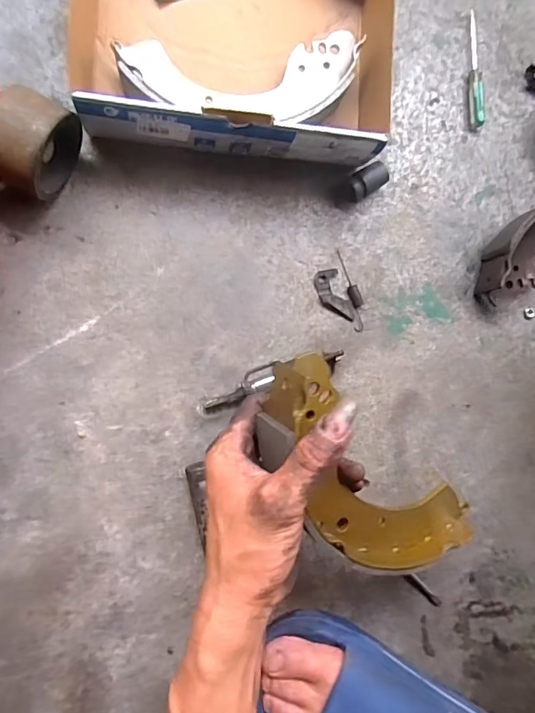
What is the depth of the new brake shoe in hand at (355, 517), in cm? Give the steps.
Opposite edges: (273, 368), (450, 549)
Actual size ≈ 17.6 cm
Size in pixels = √((450 − 273)² + (549 − 368)²) = 253 px
Focal length ≈ 490 px
Depth = focal length × actual size / size in pixels = 490 × 17.6 / 253 = 34.1 cm
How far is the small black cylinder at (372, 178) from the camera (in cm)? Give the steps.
Opposite edges: (351, 191), (387, 168)
Actual size ≈ 4.0 cm
Size in pixels = √((387 − 351)² + (191 − 168)²) = 43 px
Depth = focal length × actual size / size in pixels = 490 × 4.0 / 43 = 45.6 cm
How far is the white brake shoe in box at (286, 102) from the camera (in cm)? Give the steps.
Opposite edges: (118, 69), (360, 54)
Actual size ≈ 20.7 cm
Size in pixels = √((360 − 118)² + (69 − 54)²) = 242 px
Depth = focal length × actual size / size in pixels = 490 × 20.7 / 242 = 41.9 cm
